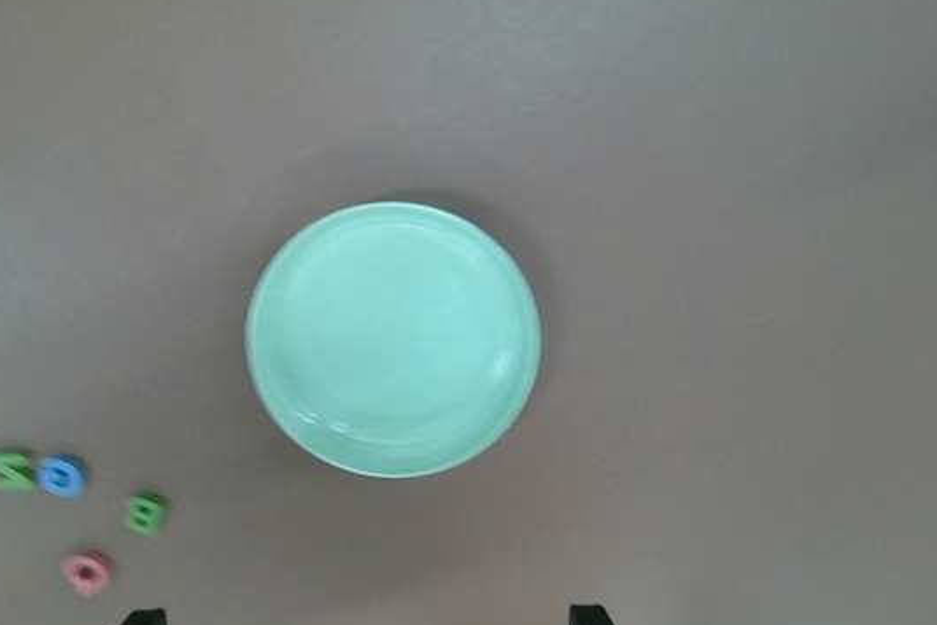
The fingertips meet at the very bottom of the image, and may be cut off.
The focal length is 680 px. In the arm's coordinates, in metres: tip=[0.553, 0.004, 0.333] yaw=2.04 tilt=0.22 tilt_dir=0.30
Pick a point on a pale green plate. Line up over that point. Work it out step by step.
Pale green plate: at (393, 321)
Spot straight below the gripper: (410, 303)
Gap right in the picture ≈ -0.013 m
Gap up in the picture ≈ -0.012 m
Picture right, in the arm's axes = (cos(yaw), sin(yaw)) = (cos(2.04), sin(2.04)) = (-0.452, 0.892)
Picture up, in the arm's axes = (-sin(yaw), cos(yaw)) = (-0.892, -0.452)
Move = gap right · picture right + gap up · picture up = -0.013 · (-0.452, 0.892) + (-0.012) · (-0.892, -0.452) = (0.017, -0.006) m
Target = tip + move = (0.553, 0.004) + (0.017, -0.006) = (0.570, -0.002) m
Distance to move = √(0.017² + (-0.006)²) = 0.018 m
Already lined up (within 0.02 m)? 0.018 < 0.02, so yes
